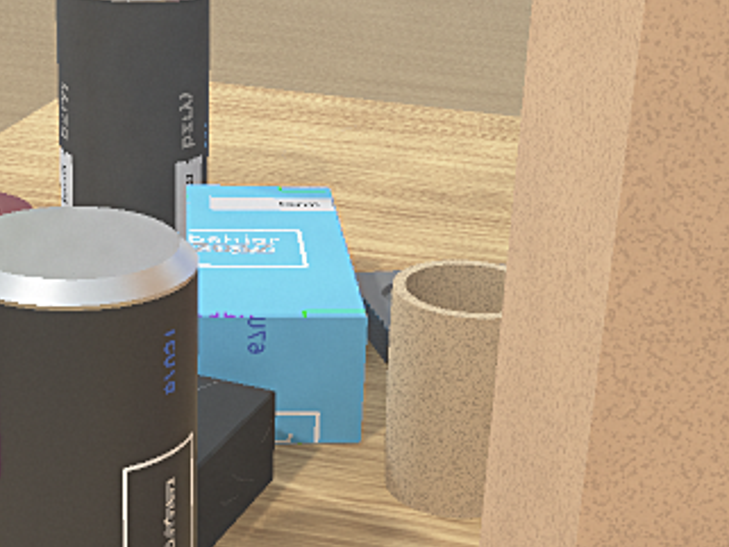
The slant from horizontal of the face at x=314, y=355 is 90°.
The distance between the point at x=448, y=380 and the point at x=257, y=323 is 76mm.
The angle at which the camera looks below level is 21°.
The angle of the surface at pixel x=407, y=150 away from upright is 90°.
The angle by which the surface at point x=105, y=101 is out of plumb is 0°.
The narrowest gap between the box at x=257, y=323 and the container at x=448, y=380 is 15mm.
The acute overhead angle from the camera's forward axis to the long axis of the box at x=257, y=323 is 8°.
